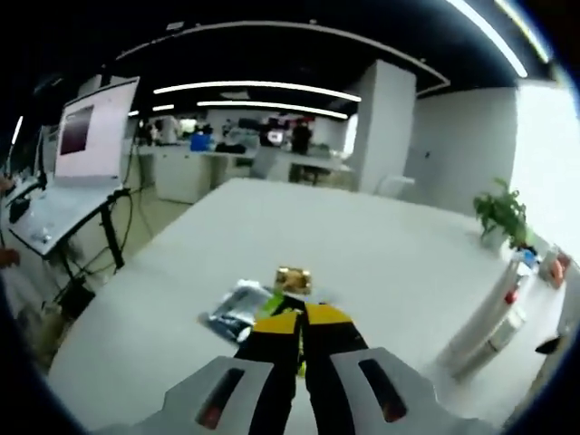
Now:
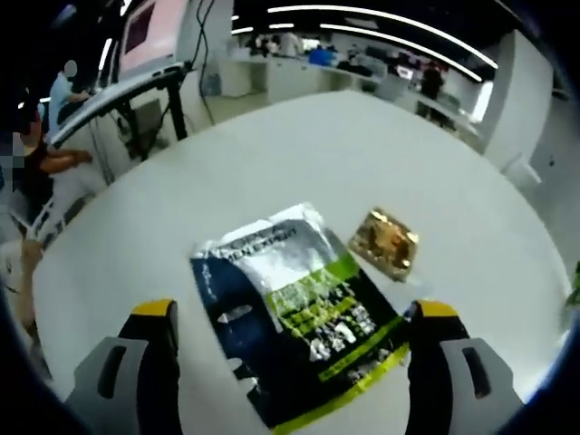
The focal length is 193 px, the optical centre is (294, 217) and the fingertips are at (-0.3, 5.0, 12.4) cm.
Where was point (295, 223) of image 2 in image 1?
[245, 287]
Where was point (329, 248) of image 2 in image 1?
[267, 293]
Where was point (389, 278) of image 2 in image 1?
[302, 295]
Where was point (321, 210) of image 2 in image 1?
[254, 278]
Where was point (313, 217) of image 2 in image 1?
[252, 283]
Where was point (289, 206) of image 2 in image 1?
[236, 281]
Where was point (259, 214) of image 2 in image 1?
[223, 290]
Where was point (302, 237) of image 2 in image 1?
[252, 294]
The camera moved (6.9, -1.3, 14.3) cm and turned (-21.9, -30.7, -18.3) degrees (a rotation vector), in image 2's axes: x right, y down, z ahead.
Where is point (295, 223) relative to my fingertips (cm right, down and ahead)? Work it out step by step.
Match in image 1: (245, 287)
Lens distortion: too large to triangulate
Depth by eye ≈ 17.1 cm
Right of the camera = (x - centre x) × depth / focal length = (295 - 294) × 17.1 / 193 = 0.1 cm
Down from the camera = (y - centre y) × depth / focal length = (223 - 217) × 17.1 / 193 = 0.5 cm
Offset = (right, down, depth) - fingertips = (0.1, 0.5, 17.1) - (-0.3, 5.0, 12.4) = (0.4, -4.5, 4.7) cm
Is that point where the fingertips would close? no
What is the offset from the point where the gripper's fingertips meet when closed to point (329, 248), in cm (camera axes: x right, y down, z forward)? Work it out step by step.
Match in image 1: (267, 293)
Lens distortion: too large to triangulate
Depth by eye ≈ 15.5 cm
Right of the camera = (x - centre x) × depth / focal length = (329 - 294) × 15.5 / 193 = 2.8 cm
Down from the camera = (y - centre y) × depth / focal length = (248 - 217) × 15.5 / 193 = 2.5 cm
Offset = (right, down, depth) - fingertips = (2.8, 2.5, 15.5) - (-0.3, 5.0, 12.4) = (3.1, -2.5, 3.1) cm
Is that point where the fingertips would close? no
